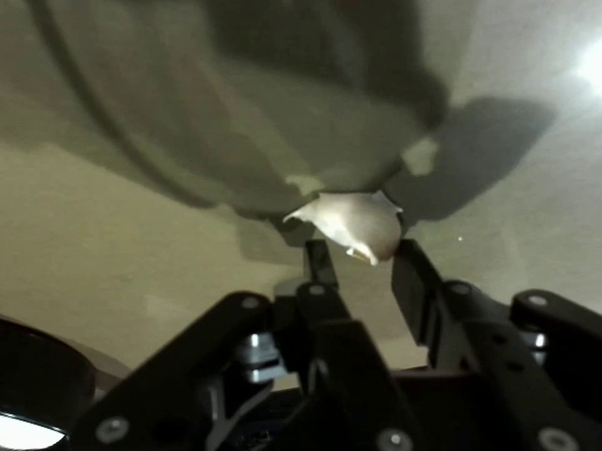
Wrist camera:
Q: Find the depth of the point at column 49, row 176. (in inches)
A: 6.0
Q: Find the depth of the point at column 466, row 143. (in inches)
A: 5.3
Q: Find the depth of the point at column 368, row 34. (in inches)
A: 4.3
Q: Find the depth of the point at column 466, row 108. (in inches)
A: 4.9
